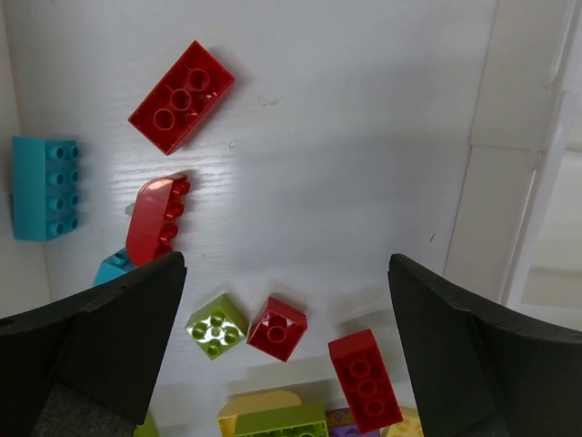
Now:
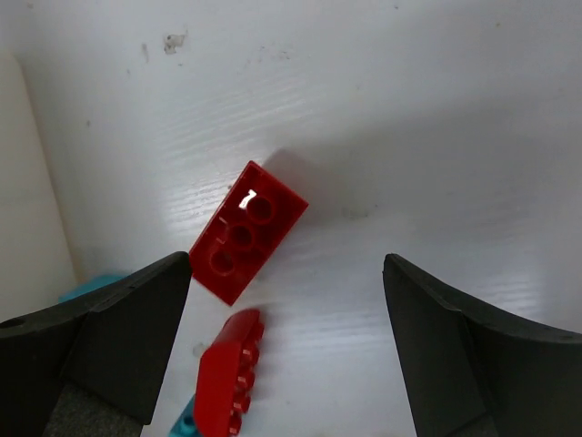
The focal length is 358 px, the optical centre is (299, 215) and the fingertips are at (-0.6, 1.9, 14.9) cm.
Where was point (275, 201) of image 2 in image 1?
[210, 75]
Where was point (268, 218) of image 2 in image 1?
[204, 87]
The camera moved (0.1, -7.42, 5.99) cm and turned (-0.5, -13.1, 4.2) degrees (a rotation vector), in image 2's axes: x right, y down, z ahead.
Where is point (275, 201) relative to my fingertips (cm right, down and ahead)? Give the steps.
Match in image 1: (210, 75)
Lens distortion: small
Corrected for the turn = (210, 75) rotated by (0.5, 13.1, -4.2) degrees = (284, 80)
Parallax in y = 80 - 201 = -121 px
Pixels from centre = 80 - 215 = -135 px
Depth = (focal length × move down - pixels from centre × move ahead) / parallax = (358 × (-7.42) - (-135) × 5.99) / (-121) = (-2656.36 - (-808.65)) / (-121) = -1847.71 / (-121) = 15.3 cm
Right of the camera = (x - centre x) × depth / focal length = (275 - 299) × 15.3 / 358 = -1.0 cm
Down from the camera = (y - centre y) × depth / focal length = (201 - 215) × 15.3 / 358 = -0.6 cm
From the fingertips = (right, down, depth) - fingertips = (-1.0, -0.6, 15.3) - (-0.6, 1.9, 14.9) = (-0.4, -2.5, 0.4) cm
Between the fingers? no
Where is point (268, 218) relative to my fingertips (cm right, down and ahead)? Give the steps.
Match in image 1: (204, 87)
Lens distortion: small
Corrected for the turn = (204, 87) rotated by (0.5, 13.1, -4.2) degrees = (279, 92)
Parallax in y = 92 - 218 = -126 px
Pixels from centre = 92 - 215 = -123 px
Depth = (focal length × move down - pixels from centre × move ahead) / parallax = (358 × (-7.42) - (-123) × 5.99) / (-126) = (-2656.36 - (-736.77)) / (-126) = -1919.59 / (-126) = 15.2 cm
Right of the camera = (x - centre x) × depth / focal length = (268 - 299) × 15.2 / 358 = -1.3 cm
Down from the camera = (y - centre y) × depth / focal length = (218 - 215) × 15.2 / 358 = 0.1 cm
From the fingertips = (right, down, depth) - fingertips = (-1.3, 0.1, 15.2) - (-0.6, 1.9, 14.9) = (-0.7, -1.8, 0.3) cm
Between the fingers? no
